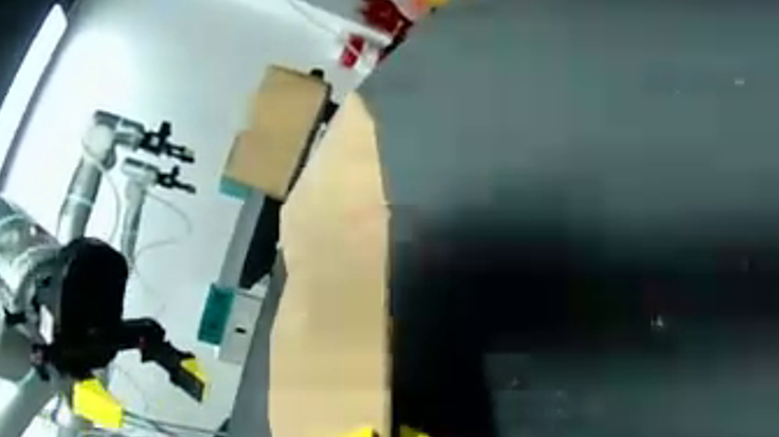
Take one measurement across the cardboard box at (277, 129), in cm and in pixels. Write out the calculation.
True size ≈ 34.7 cm
Edges: (254, 187), (301, 73)
Apparent size = √((301 − 254)² + (187 − 73)²) = 123 px
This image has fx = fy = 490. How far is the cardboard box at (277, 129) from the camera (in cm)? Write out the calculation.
Depth = focal length × true size ÷ apparent size = 490 × 34.7 ÷ 123 = 138.2 cm
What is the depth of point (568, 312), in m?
0.169
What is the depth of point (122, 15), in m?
2.904
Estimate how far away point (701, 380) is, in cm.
10.9
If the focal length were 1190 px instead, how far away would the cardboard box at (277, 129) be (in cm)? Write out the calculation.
Depth = focal length × true size ÷ apparent size = 1190 × 34.7 ÷ 123 = 335.7 cm
